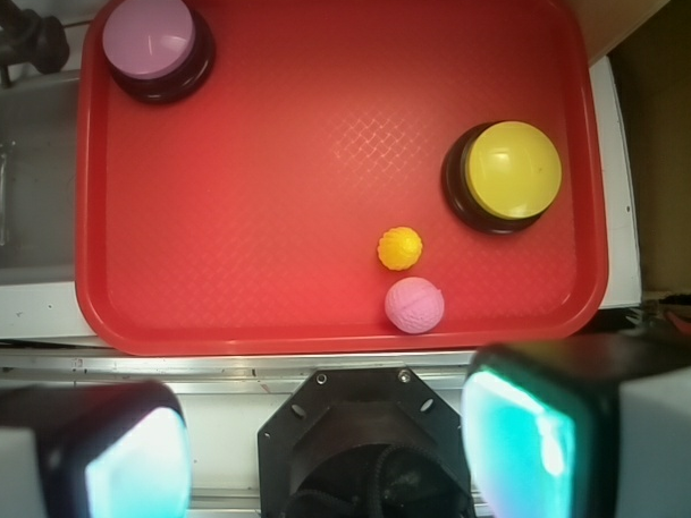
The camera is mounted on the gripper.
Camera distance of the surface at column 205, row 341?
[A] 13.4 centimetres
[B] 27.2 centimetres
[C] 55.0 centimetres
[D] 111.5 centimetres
B
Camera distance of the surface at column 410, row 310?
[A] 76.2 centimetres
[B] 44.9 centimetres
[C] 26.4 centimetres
C
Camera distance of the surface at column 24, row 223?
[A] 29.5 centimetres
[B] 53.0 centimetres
A
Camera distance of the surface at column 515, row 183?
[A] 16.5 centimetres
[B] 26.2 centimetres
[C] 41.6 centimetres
B
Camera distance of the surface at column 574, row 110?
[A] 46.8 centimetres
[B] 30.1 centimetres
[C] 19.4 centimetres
B
